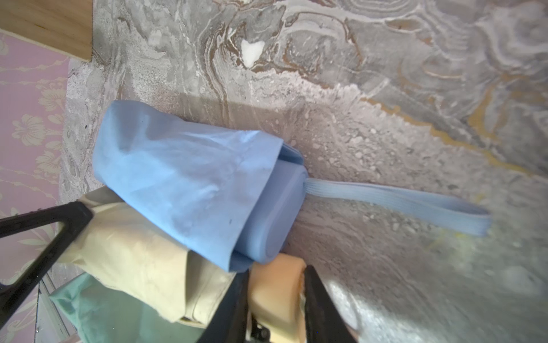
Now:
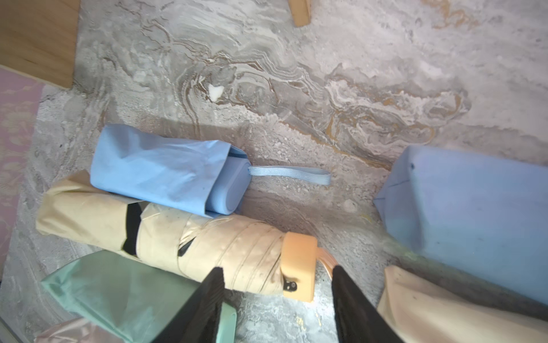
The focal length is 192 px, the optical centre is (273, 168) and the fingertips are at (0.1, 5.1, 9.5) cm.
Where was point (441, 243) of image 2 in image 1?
out of view
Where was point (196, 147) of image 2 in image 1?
[224, 141]
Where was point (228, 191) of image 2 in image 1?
[271, 225]
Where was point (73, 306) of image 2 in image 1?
[80, 334]
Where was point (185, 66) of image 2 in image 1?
[209, 16]
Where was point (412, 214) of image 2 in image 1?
out of view
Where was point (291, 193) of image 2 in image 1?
[380, 230]
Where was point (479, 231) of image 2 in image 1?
out of view
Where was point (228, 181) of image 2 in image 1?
[272, 207]
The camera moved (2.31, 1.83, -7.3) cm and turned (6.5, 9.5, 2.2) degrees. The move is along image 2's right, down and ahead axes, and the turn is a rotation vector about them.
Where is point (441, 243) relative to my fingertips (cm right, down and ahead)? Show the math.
Same point in image 1: out of view, so can't triangulate
Depth by eye ≈ 9.7 cm
Right of the camera ≈ 8.5 cm
Down from the camera ≈ 3.5 cm
Offset = (right, down, depth) − fingertips = (8.5, 3.5, 9.7) − (0.1, 5.1, 9.5) = (8.4, -1.6, 0.2) cm
Between the fingers? no
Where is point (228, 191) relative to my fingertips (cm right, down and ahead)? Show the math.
Same point in image 1: (271, 225)
Lens distortion: small
Without the rotation = (271, 225) rotated by (-6.5, -9.5, -2.2) degrees = (241, 251)
Disparity in y = 251 − 191 = 60 px
Pixels from centre = 251 − 168 = 83 px
Depth = (focal length × move down − pixels from centre × move ahead) / disparity = (192 × 1.83 − 83 × (-7.3)) / 60 = (351.36 − (-605.9)) / 60 = 957.26 / 60 = 16.0 cm
Right of the camera = (x − centre x) × depth / focal length = (228 − 273) × 16.0 / 192 = -3.8 cm
Down from the camera = (y − centre y) × depth / focal length = (191 − 168) × 16.0 / 192 = 1.9 cm
Offset = (right, down, depth) − fingertips = (-3.8, 1.9, 16.0) − (0.1, 5.1, 9.5) = (-3.9, -3.2, 6.5) cm
Between the fingers? no
